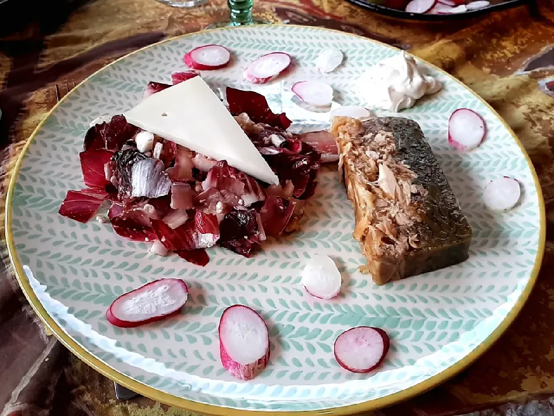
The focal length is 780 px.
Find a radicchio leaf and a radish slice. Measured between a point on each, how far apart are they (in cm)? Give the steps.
Radicchio leaf: at (188, 233), depth ≈ 39.4 cm
Radish slice: at (148, 303), depth ≈ 36.8 cm
Offset in the image plane ≈ 3.6 cm
Depth offset = 39.4 - 36.8 = 2.6 cm
Distance = √(offset in the image plane² + depth offset²) = √(3.6² + 2.6²) = 4.4 cm
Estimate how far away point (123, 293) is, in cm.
37.7
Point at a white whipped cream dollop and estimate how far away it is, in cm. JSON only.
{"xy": [396, 83], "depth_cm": 45.6}
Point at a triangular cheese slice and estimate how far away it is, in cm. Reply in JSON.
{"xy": [200, 126], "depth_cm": 41.7}
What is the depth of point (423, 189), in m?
0.392
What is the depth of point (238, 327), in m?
0.361
